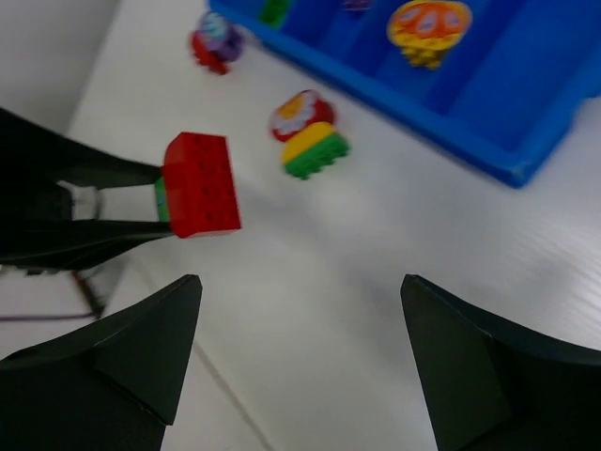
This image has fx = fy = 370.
**Is it the case that pixel (51, 236) lies farther from the camera than pixel (177, 73)? Yes or no?**
No

**Answer this for the image: pixel (310, 422) closer to the camera than pixel (452, 99)? Yes or no?**
No

**From where the camera stands, is pixel (354, 191) or pixel (418, 404) closer?**
Pixel (418, 404)

**If I'm looking through this camera, how far away is pixel (405, 88)?**
32.9 cm

**Estimate the distance that separates pixel (310, 422) and pixel (418, 404).**
11.0 cm

